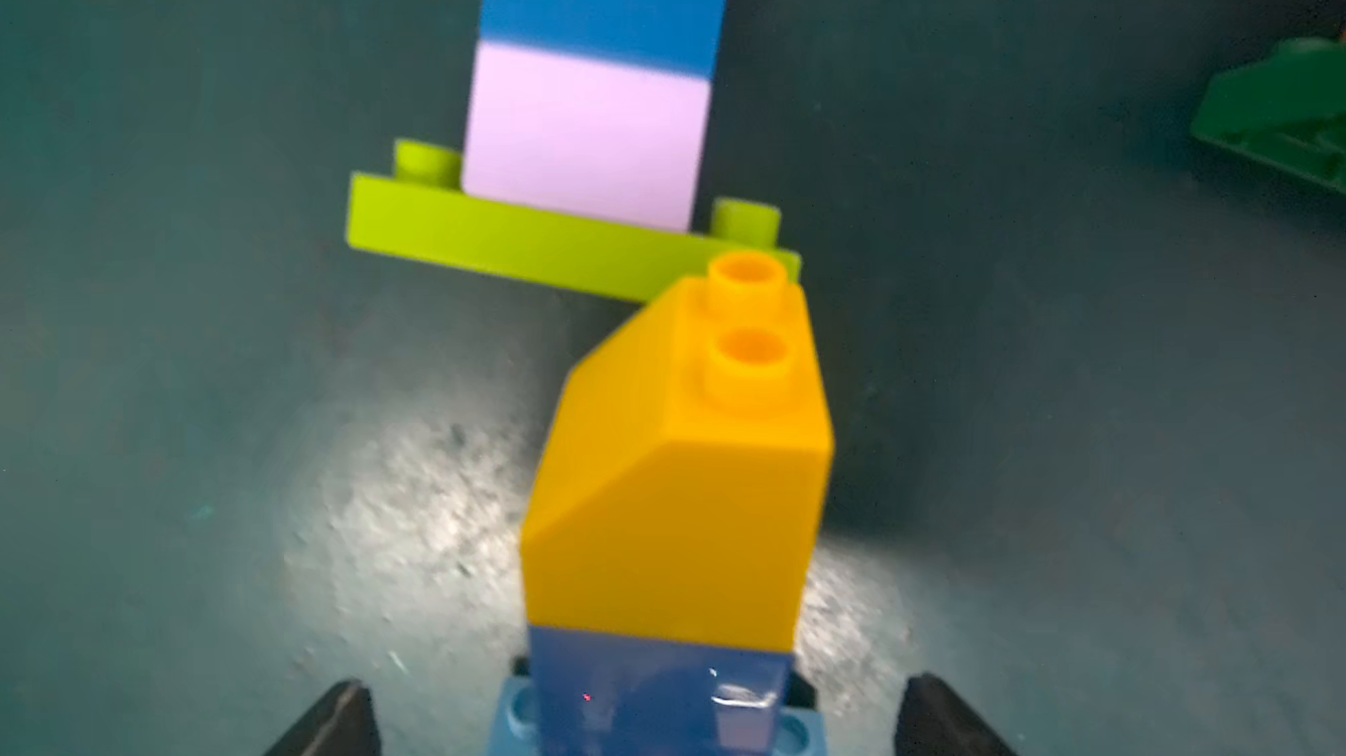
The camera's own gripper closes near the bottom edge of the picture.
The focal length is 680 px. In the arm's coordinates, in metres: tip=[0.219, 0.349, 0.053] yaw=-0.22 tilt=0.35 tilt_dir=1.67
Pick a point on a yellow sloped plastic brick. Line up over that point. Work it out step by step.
Yellow sloped plastic brick: at (690, 444)
Going straight down, the gripper lands at: (625, 727)
Offset right in the picture ~ 0.008 m
Offset up in the picture ~ 0.046 m
Picture right, in the arm's axes = (cos(yaw), sin(yaw)) = (cos(-0.22), sin(-0.22)) = (0.976, -0.218)
Picture up, in the arm's axes = (-sin(yaw), cos(yaw)) = (0.218, 0.976)
Move = offset right * picture right + offset up * picture up = 0.008 * (0.976, -0.218) + 0.046 * (0.218, 0.976) = (0.018, 0.043) m
Goal = tip + move = (0.219, 0.349) + (0.018, 0.043) = (0.237, 0.392) m
Distance to move = sqrt(0.018**2 + 0.043**2) = 0.047 m
Already lined up (within 0.02 m)? 0.047 >= 0.02, so no
